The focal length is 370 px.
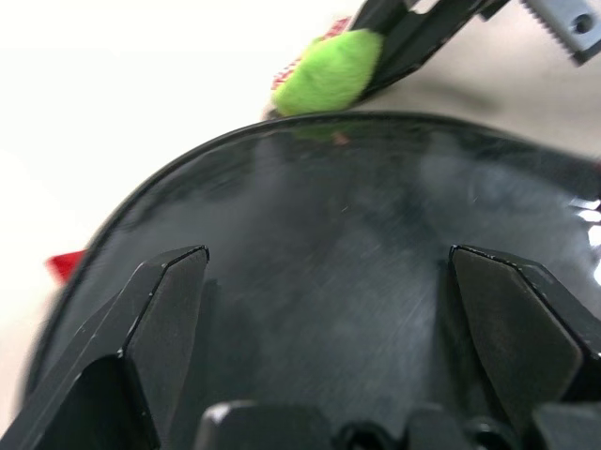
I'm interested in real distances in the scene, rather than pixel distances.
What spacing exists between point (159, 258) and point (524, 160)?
0.12 metres

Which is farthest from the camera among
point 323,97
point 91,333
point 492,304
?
point 323,97

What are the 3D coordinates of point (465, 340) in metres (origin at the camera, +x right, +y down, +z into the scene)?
(0.041, 0.029, 0.093)

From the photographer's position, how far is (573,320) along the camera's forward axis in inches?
2.48

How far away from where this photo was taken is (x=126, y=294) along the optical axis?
0.07 m

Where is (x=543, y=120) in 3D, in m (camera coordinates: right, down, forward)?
(0.100, -0.045, 0.152)

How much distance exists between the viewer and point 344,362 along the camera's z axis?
0.09 metres

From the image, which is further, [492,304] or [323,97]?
[323,97]

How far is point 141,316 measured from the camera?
0.06m

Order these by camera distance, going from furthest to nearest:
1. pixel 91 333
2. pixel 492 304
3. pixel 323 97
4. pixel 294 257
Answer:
1. pixel 323 97
2. pixel 294 257
3. pixel 492 304
4. pixel 91 333

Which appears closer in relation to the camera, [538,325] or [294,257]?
[538,325]

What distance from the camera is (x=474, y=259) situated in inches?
3.72

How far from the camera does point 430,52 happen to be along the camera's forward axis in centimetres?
14.6

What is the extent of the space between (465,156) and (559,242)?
40 mm

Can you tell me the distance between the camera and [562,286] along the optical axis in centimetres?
7.1

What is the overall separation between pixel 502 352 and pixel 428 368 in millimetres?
19

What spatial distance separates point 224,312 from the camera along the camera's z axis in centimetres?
10.4

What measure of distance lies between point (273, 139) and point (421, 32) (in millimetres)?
72

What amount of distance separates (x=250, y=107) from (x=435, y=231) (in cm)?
12.1

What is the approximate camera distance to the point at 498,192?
11.8 cm

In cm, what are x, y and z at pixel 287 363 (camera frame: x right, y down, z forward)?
(-0.4, 3.5, 9.5)

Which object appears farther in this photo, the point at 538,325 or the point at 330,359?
the point at 330,359

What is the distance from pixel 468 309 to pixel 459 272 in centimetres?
1.1
